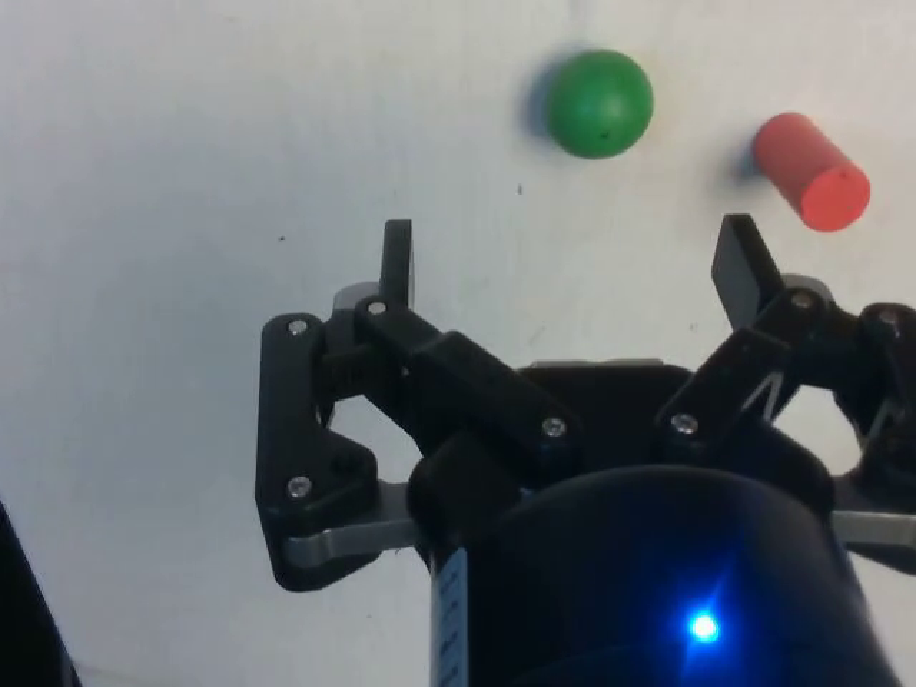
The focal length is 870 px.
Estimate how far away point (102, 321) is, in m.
0.438
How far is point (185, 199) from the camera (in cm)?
40.2
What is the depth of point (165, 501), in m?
0.512
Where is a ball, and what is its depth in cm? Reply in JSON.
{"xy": [600, 105], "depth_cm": 34.4}
